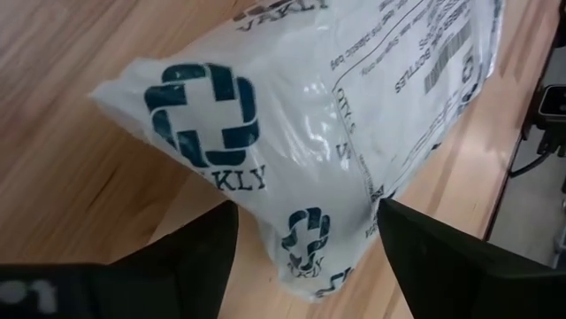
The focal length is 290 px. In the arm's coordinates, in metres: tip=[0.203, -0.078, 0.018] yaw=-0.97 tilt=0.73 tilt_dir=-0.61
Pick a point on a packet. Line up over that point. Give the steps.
Packet: at (309, 265)
Where the gripper would land: (311, 212)
Error right in the picture ≈ -0.015 m
Error up in the picture ≈ -0.011 m
Picture right, in the arm's axes = (cos(yaw), sin(yaw)) = (cos(-0.97), sin(-0.97)) = (0.565, -0.825)
Picture up, in the arm's axes = (-sin(yaw), cos(yaw)) = (0.825, 0.565)
Move = error right * picture right + error up * picture up = -0.015 * (0.565, -0.825) + (-0.011) * (0.825, 0.565) = (-0.018, 0.006) m
New position = tip + move = (0.203, -0.078) + (-0.018, 0.006) = (0.185, -0.072) m
Distance to move = sqrt((-0.018)^2 + 0.006^2) = 0.019 m
Lined up to begin with (within 0.02 m)? 0.019 < 0.02, so yes
